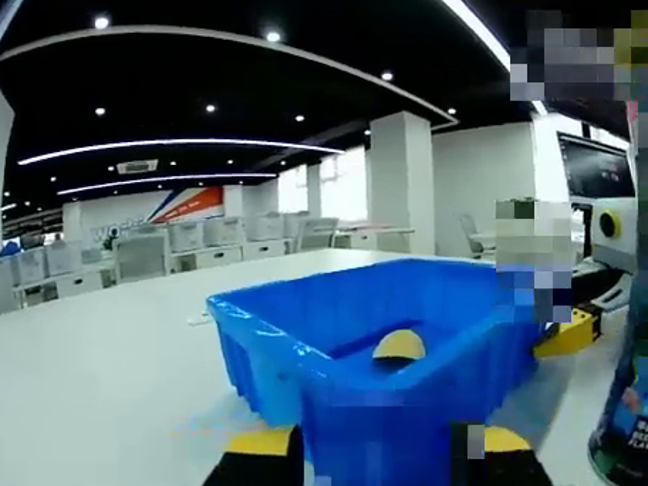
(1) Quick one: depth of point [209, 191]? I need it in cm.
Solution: ~683.8 centimeters
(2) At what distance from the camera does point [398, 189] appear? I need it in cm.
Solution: ~429.8 centimeters
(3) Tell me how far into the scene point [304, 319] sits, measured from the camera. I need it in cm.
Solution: ~23.7 centimeters
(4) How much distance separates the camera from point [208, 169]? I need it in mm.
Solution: ~6450 millimeters
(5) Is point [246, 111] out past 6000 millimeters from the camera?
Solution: no
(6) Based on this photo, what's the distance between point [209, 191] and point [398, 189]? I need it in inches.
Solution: ~183.1 inches
